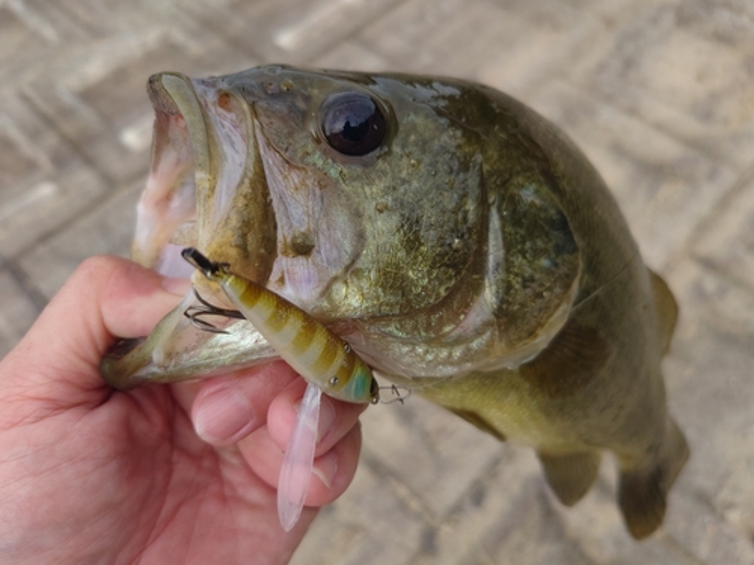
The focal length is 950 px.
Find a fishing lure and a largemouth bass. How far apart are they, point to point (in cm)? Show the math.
Fishing lure: pixel (296, 353), depth: about 24.0 cm
Largemouth bass: pixel (419, 261), depth: about 26.1 cm
Difference across the image: about 4.0 cm
Depth difference = 26.1 - 24.0 = 2.1 cm
Total distance = sqrt(difference across the image^2 + depth difference^2) = sqrt(4.0^2 + 2.1^2) = 4.5 cm
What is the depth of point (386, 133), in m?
0.261
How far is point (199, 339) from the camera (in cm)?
26.8
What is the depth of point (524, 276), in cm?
27.2
